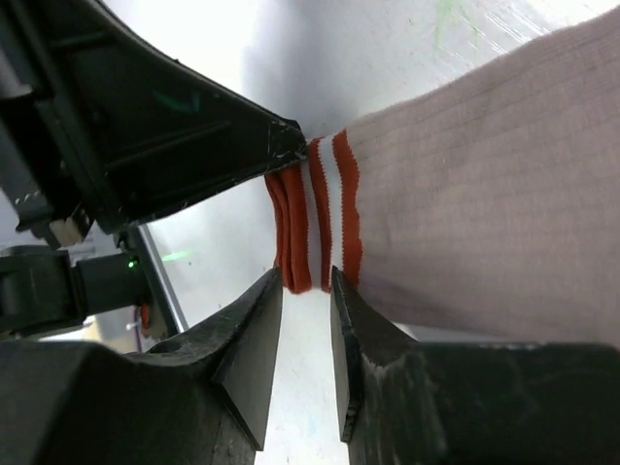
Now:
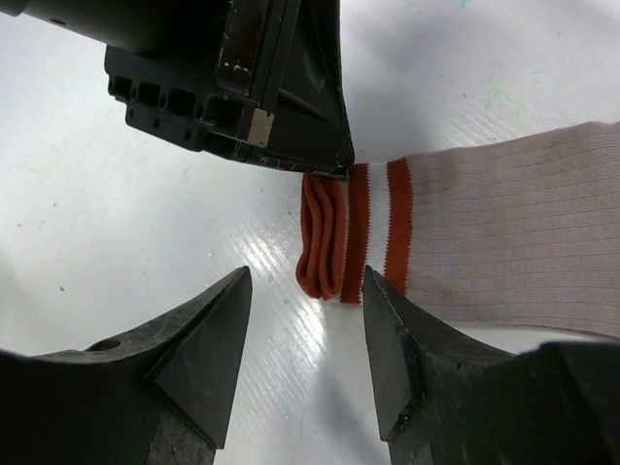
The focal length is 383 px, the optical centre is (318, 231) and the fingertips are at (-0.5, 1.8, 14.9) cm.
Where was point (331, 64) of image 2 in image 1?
[189, 85]
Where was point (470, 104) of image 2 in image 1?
[418, 34]
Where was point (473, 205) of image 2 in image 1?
[415, 181]
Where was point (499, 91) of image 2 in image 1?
[451, 2]
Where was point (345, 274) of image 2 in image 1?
[319, 263]
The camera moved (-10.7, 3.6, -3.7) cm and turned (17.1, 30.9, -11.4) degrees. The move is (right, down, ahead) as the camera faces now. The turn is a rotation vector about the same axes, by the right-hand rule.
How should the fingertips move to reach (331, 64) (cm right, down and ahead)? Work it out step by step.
Same point in image 1: (189, 85)
Lens distortion: small
Without the rotation = (189, 85) rotated by (-17.1, -30.9, 11.4) degrees = (-60, 123)
Disparity in x = -60 - 331 = -391 px
Pixels from centre = -60 - 318 = -378 px
Depth = (focal length * move right - pixels from centre * move ahead) / disparity = (383 * (-10.7) - (-378) * (-3.7)) / (-391) = (-4098.1 - 1398.6) / (-391) = -5496.7 / (-391) = 14.1 cm
Right of the camera = (x - centre x) * depth / focal length = (331 - 318) * 14.1 / 383 = 0.5 cm
Down from the camera = (y - centre y) * depth / focal length = (64 - 231) * 14.1 / 383 = -6.1 cm
From the fingertips = (right, down, depth) - fingertips = (0.5, -6.1, 14.1) - (-0.5, 1.8, 14.9) = (1.0, -7.9, -0.8) cm
Between the fingers? no
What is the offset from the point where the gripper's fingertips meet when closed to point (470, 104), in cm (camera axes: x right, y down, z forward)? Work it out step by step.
Same point in image 1: (418, 34)
Lens distortion: small
Without the rotation = (418, 34) rotated by (-17.1, -30.9, 11.4) degrees = (230, 166)
Disparity in x = 230 - 470 = -240 px
Pixels from centre = 230 - 318 = -88 px
Depth = (focal length * move right - pixels from centre * move ahead) / disparity = (383 * (-10.7) - (-88) * (-3.7)) / (-240) = (-4098.1 - 325.6) / (-240) = -4423.7 / (-240) = 18.4 cm
Right of the camera = (x - centre x) * depth / focal length = (470 - 318) * 18.4 / 383 = 7.3 cm
Down from the camera = (y - centre y) * depth / focal length = (104 - 231) * 18.4 / 383 = -6.1 cm
From the fingertips = (right, down, depth) - fingertips = (7.3, -6.1, 18.4) - (-0.5, 1.8, 14.9) = (7.8, -7.9, 3.5) cm
Between the fingers? no
